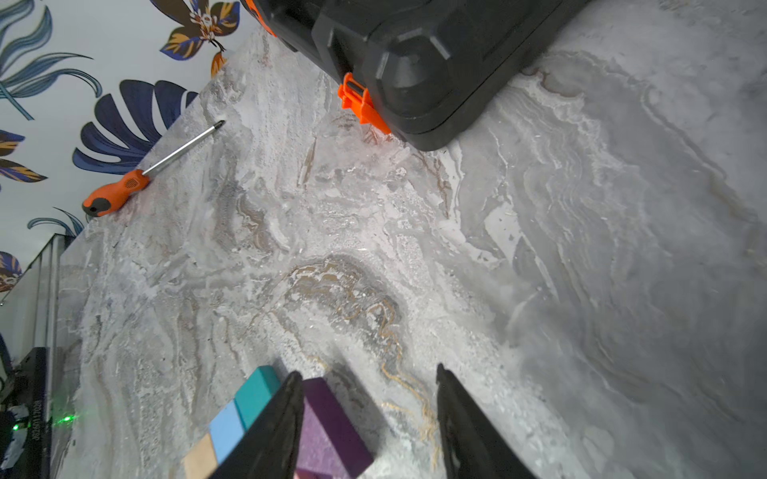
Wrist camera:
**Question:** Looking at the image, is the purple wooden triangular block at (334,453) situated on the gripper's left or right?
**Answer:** Left.

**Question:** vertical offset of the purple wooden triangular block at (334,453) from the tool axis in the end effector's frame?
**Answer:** Down: 8.8 centimetres.

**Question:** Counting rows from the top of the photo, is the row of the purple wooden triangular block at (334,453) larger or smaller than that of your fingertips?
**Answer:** Larger.

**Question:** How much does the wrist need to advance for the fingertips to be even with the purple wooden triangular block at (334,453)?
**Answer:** 2.3 centimetres.

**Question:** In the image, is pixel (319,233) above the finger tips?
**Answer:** Yes.

